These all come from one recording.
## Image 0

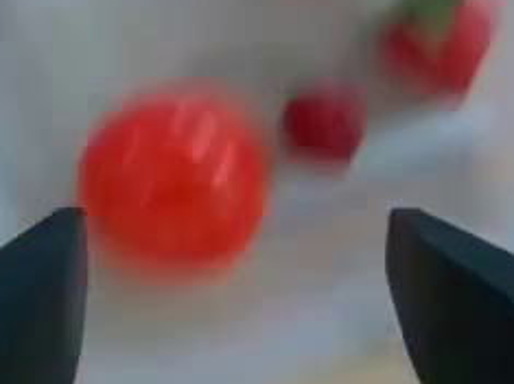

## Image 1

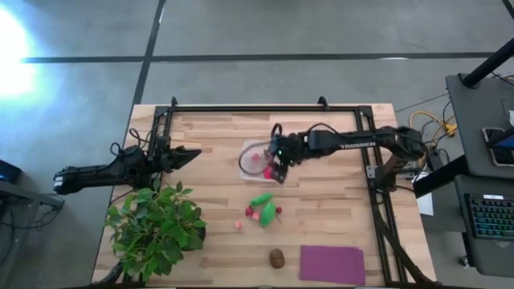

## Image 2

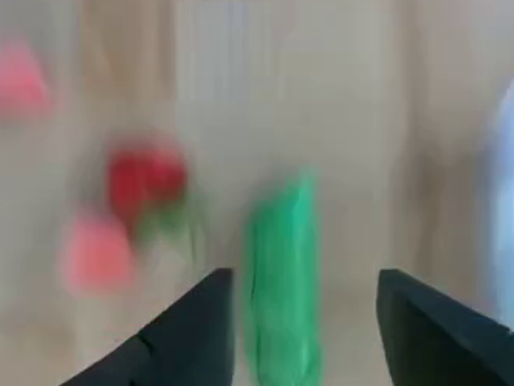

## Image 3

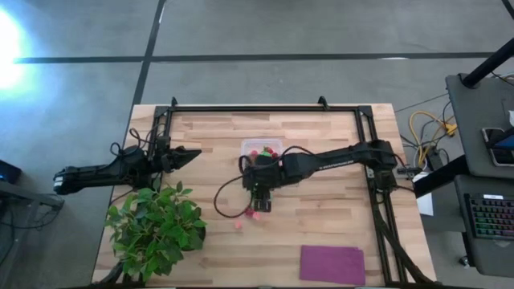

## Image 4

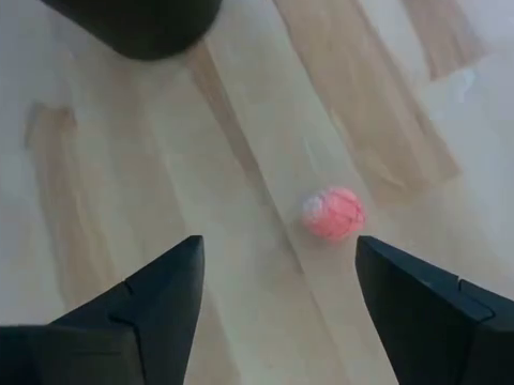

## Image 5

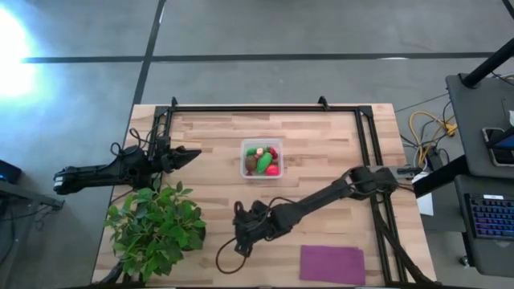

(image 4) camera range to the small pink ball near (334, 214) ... 154 mm.
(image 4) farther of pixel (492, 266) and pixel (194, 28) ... Pixel (194, 28).
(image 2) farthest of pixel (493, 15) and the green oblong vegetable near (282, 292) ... Pixel (493, 15).
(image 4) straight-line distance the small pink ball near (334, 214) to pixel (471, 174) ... 67 mm.
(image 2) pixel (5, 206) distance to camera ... 211 mm.
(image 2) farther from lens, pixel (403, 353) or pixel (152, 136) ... Pixel (152, 136).
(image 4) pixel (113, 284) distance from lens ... 180 mm.
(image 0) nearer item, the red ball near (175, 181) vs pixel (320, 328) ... The red ball near (175, 181).
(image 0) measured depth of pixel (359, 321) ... 230 mm.
